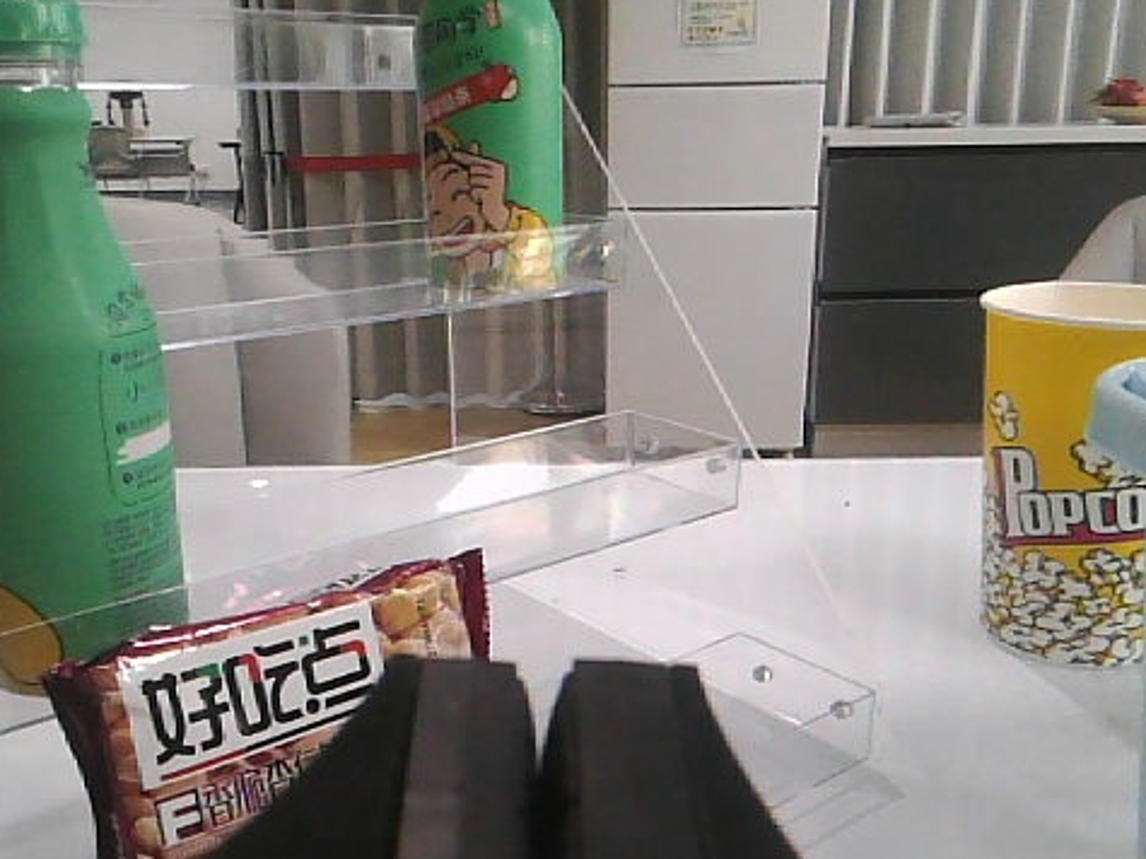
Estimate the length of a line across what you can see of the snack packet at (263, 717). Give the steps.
Physical span ≈ 14.1 cm
Endpoints: (88, 787), (485, 630)
Span in the image = √((485 - 88)² + (787 - 630)²) = 427 px
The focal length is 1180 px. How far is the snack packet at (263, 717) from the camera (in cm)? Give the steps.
Distance from the camera = focal length · physical span / span in the image = 1180 · 14.1 / 427 = 39.0 cm
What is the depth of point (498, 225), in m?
0.527
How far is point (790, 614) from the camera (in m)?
0.644
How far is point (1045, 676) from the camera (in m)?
0.562
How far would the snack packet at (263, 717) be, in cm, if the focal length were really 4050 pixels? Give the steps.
Distance from the camera = focal length · physical span / span in the image = 4050 · 14.1 / 427 = 133.7 cm
